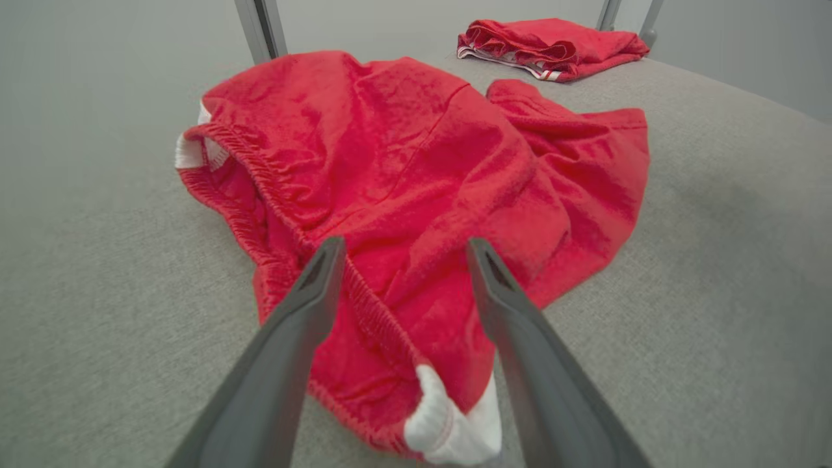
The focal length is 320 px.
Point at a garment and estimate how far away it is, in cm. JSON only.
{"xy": [559, 49], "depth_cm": 34.2}
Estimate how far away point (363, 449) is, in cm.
12.2
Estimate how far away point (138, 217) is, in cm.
20.6
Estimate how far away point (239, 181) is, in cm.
18.9
